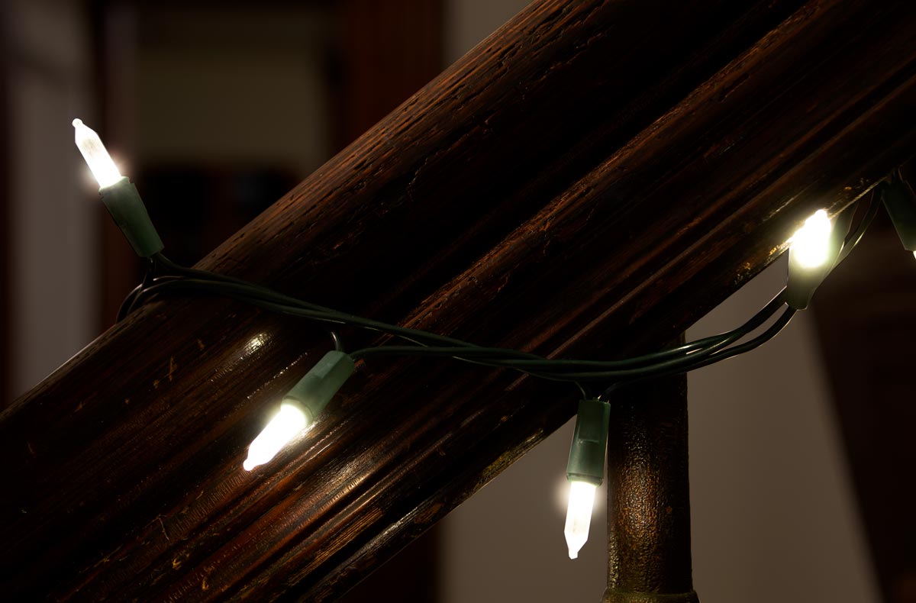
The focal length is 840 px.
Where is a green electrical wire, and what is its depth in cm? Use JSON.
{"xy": [475, 354], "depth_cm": 24.4}
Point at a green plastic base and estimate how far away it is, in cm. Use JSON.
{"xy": [589, 443], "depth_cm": 24.8}
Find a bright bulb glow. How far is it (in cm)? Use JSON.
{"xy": [578, 515], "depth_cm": 25.5}
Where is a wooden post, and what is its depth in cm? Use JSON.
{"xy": [649, 496], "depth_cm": 25.9}
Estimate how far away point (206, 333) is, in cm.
25.7
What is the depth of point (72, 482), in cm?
25.1
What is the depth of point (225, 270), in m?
0.26
